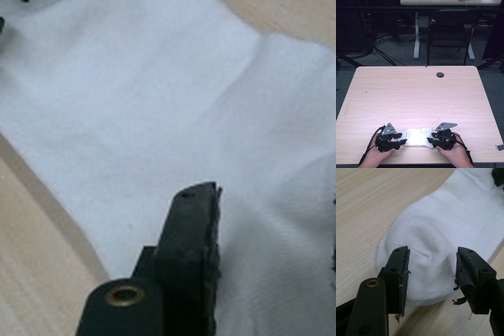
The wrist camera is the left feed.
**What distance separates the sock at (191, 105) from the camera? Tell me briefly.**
About 13.2 centimeters.

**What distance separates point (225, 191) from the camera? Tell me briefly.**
About 10.7 centimeters.

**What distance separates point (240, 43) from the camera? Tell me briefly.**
About 14.1 centimeters.

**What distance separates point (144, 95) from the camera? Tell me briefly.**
About 14.3 centimeters.

